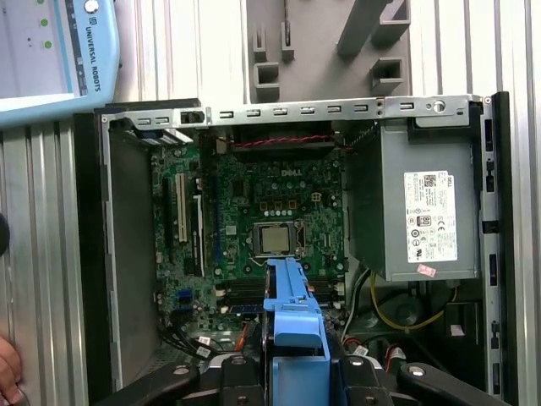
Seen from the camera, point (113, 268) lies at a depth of 28 cm.
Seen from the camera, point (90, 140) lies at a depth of 28 cm.
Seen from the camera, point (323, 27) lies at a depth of 43 cm.
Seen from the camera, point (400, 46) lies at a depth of 43 cm.
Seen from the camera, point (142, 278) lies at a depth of 38 cm.
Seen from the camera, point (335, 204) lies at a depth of 42 cm.
